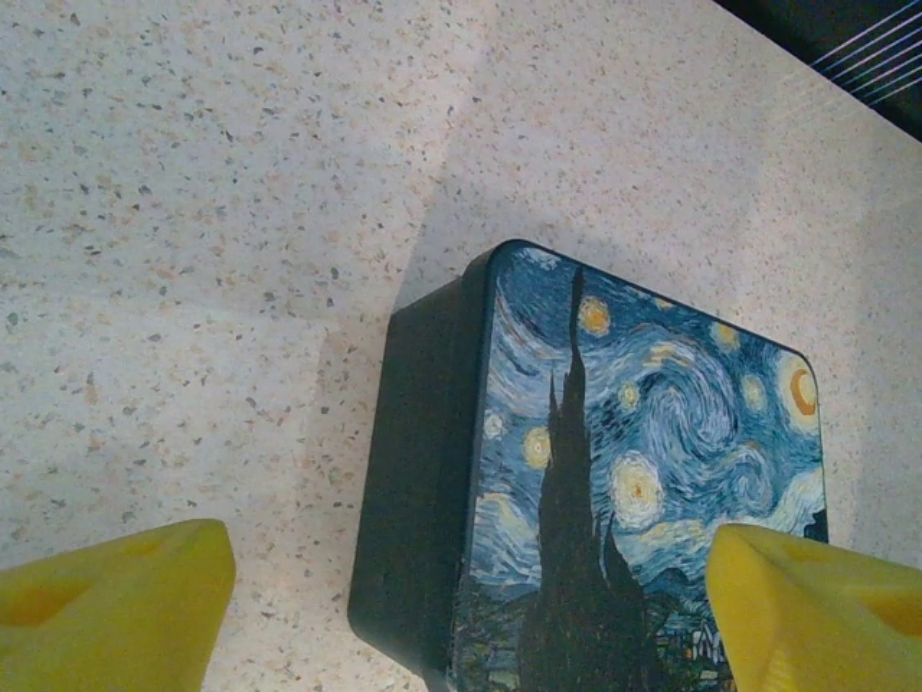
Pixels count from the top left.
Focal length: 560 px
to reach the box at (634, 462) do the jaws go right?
yes
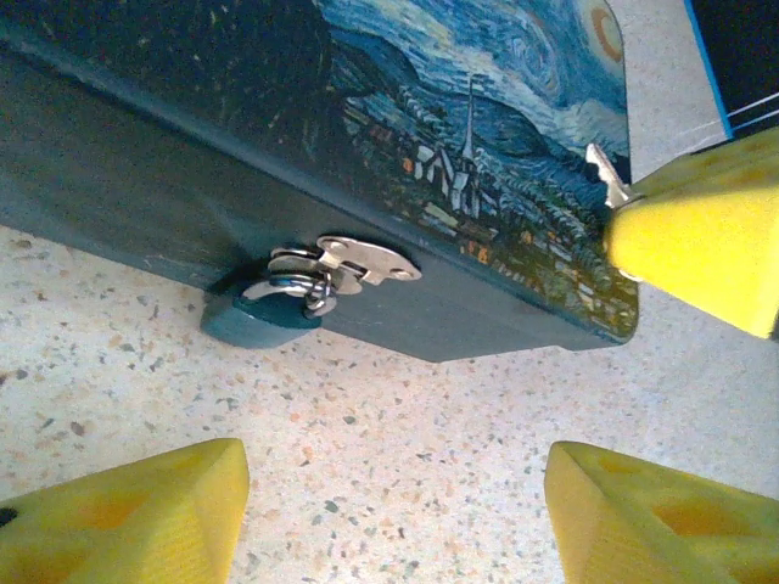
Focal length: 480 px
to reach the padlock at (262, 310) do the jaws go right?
no
